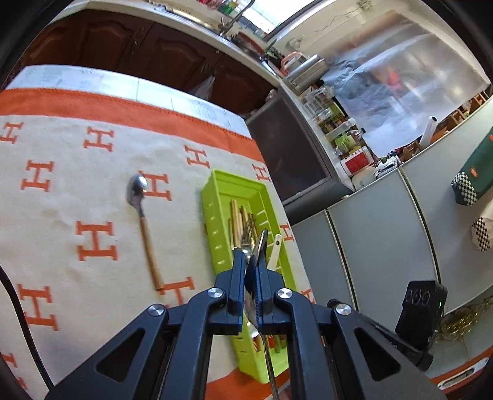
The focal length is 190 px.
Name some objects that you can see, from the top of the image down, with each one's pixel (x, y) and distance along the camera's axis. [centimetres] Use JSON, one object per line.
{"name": "clear plastic bag", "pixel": [203, 91], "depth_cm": 77.5}
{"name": "green plastic basket", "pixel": [221, 187], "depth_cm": 30.6}
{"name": "white plastic utensil", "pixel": [274, 261], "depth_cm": 28.2}

